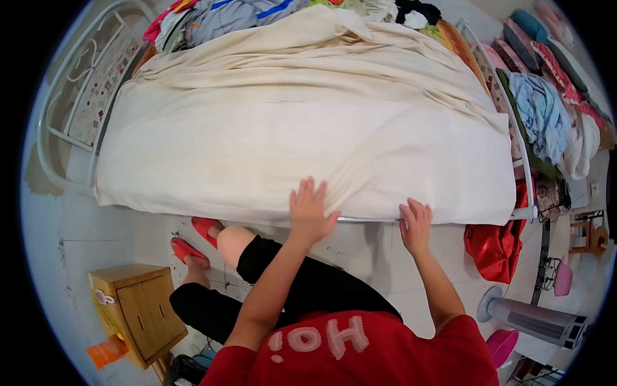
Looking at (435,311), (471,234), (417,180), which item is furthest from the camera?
(471,234)

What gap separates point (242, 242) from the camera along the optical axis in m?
0.433

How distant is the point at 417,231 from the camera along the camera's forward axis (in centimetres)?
46.5

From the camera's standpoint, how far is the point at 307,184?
495 millimetres

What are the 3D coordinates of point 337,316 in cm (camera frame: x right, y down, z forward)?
(2.5, 20.6, 28.8)

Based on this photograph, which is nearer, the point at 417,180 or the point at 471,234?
the point at 417,180

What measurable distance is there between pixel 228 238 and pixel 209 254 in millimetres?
539

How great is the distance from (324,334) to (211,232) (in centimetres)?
74.5

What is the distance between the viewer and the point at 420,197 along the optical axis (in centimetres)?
51.0

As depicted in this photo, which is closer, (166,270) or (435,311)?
(435,311)

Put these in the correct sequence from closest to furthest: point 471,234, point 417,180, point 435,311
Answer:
point 435,311 → point 417,180 → point 471,234

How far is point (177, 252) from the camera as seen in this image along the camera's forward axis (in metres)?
0.746

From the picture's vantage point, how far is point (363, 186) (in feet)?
1.646

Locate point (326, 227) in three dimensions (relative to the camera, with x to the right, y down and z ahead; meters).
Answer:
(0.009, 0.076, 0.450)

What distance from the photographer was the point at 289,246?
0.413m

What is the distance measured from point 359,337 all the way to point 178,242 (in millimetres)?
931

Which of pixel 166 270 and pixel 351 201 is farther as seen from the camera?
pixel 166 270

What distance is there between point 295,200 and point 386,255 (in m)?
0.621

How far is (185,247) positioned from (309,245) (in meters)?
0.747

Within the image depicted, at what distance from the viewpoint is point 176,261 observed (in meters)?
0.815

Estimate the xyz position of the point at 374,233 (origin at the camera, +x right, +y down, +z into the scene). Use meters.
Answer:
(0.246, 0.185, 0.900)

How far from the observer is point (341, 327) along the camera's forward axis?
0.252 m

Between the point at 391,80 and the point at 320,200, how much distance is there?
45.2 centimetres
